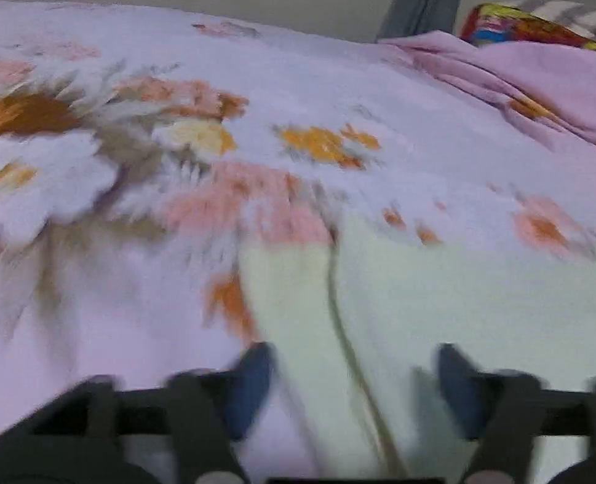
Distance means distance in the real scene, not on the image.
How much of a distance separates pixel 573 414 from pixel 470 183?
13.16 inches

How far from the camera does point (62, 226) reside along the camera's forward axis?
0.21 meters

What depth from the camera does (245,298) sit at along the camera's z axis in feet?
0.66

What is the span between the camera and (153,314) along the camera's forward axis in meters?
0.18

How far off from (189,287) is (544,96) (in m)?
0.69

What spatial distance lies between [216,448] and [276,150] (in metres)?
0.29

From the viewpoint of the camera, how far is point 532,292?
259 mm

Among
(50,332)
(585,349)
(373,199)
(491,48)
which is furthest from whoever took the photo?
(491,48)

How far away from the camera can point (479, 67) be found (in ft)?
2.45

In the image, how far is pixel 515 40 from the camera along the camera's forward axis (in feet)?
2.49

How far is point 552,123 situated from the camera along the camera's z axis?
627 millimetres

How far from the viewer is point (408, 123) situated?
0.48 metres

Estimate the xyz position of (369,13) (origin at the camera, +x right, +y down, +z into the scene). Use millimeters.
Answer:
(240, -836, 1508)

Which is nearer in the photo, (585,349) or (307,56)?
(585,349)

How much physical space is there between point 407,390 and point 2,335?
0.541 ft

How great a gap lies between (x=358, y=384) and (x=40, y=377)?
12.2cm

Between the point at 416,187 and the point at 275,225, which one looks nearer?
the point at 275,225

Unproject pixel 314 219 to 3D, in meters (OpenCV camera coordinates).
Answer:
(0.010, -0.013, 0.269)

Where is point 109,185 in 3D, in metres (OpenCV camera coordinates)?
(-0.110, -0.033, 0.249)

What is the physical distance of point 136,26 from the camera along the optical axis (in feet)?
1.91

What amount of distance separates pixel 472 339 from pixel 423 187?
16.8 cm

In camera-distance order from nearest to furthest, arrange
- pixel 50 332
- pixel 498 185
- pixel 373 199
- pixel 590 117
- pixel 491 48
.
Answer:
pixel 50 332
pixel 373 199
pixel 498 185
pixel 590 117
pixel 491 48

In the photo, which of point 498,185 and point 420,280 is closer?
point 420,280
